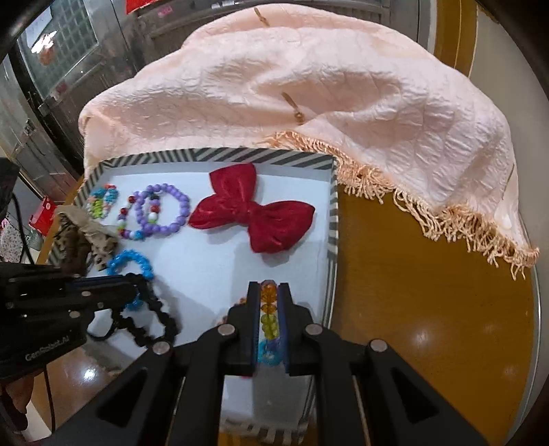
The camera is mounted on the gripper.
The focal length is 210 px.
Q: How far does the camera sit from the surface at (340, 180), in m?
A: roughly 0.206 metres
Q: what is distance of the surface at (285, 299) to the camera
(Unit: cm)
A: roughly 9.9 centimetres
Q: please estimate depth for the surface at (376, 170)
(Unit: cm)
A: roughly 20.2 centimetres
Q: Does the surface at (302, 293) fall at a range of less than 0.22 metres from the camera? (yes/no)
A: yes
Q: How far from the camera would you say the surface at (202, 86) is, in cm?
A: roughly 20.0 centimetres
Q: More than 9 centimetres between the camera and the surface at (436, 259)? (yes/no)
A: yes
